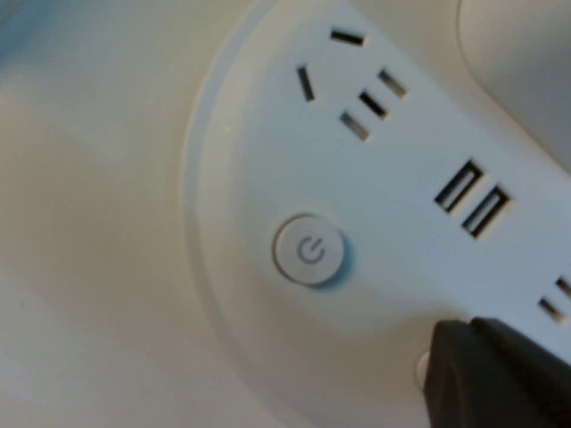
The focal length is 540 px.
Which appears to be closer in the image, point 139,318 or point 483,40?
point 483,40

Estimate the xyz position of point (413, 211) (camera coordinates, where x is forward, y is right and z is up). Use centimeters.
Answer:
(12.1, 2.8, 0.0)

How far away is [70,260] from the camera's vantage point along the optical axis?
13.8cm

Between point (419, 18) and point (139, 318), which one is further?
point (139, 318)

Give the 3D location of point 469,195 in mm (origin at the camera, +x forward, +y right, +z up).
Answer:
(123, 41, 4)

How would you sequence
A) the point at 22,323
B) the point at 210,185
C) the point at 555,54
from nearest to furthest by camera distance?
the point at 555,54
the point at 210,185
the point at 22,323

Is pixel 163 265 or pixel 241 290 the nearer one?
pixel 241 290

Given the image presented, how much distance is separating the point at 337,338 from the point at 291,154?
0.137ft

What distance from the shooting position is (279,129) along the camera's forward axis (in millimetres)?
116

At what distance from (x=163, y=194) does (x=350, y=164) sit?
52mm

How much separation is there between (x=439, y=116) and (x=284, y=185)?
3.8 centimetres

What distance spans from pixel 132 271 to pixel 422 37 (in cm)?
9.1

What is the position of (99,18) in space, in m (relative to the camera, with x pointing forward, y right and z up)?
(0.137, -0.047, 0.050)

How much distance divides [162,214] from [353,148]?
0.055m

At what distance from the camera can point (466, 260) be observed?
123 mm

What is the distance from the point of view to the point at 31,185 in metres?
0.136

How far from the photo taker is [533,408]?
0.090 m

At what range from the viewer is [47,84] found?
0.136 meters

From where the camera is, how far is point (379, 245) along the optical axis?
0.393 feet

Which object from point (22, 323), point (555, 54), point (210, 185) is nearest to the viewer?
point (555, 54)

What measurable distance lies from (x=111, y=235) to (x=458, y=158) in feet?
0.288

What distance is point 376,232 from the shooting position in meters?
0.120

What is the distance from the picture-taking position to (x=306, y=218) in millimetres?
116
